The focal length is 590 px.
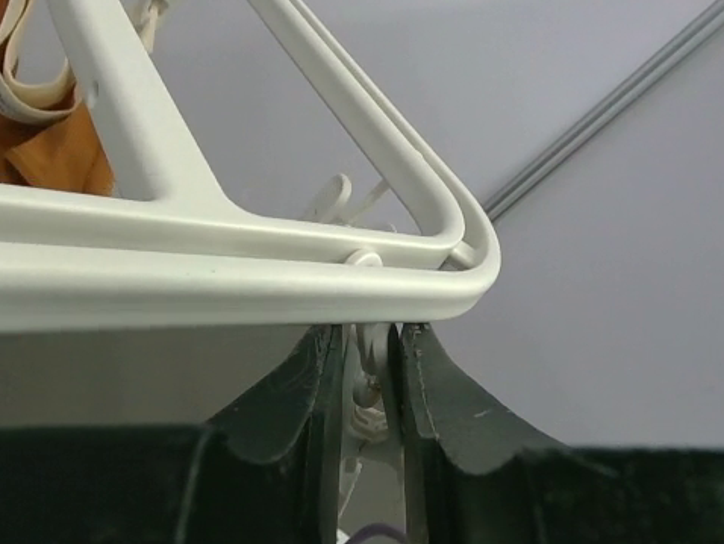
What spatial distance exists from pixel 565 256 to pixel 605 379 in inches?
8.20

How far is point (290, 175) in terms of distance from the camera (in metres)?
0.878

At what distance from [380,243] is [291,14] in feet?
0.336

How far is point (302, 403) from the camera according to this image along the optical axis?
0.090 m

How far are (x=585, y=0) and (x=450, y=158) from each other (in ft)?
0.979

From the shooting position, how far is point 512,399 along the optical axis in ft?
3.253

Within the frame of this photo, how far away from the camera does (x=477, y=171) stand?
0.998 meters

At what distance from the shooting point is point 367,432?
0.444ft

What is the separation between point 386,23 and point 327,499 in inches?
28.19

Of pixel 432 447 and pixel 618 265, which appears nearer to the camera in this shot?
pixel 432 447

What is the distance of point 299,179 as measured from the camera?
890 mm

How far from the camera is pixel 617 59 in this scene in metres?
0.880

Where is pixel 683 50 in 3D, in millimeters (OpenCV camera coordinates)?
(494, -339, 882)

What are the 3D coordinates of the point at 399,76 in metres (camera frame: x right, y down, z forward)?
(0.050, -0.264, 0.788)

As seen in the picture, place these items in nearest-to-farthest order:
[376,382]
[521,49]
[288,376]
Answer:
[288,376], [376,382], [521,49]

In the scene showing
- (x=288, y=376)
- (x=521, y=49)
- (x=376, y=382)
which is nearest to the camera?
(x=288, y=376)

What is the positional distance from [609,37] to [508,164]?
25.3 cm

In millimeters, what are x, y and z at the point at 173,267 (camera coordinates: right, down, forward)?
(-30, -1, 95)

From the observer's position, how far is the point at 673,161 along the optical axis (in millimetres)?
892

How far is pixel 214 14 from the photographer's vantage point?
2.124ft

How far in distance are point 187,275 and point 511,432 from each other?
0.180ft

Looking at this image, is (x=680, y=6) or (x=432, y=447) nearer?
(x=432, y=447)
